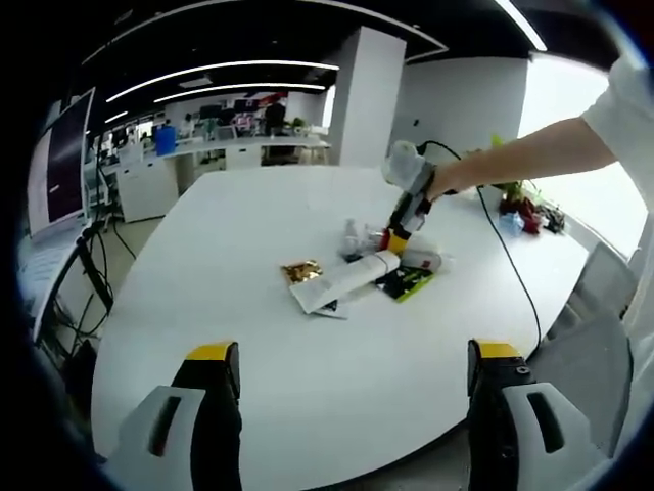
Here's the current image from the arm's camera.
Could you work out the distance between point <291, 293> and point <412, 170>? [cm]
Just about 27.1 cm.

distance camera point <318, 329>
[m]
Looks like 0.265 m.

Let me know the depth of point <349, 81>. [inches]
Around 82.9 in.

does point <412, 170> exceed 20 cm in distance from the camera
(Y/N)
Y

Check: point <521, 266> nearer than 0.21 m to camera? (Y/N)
N

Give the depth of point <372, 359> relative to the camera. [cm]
It's about 23.7 cm away.

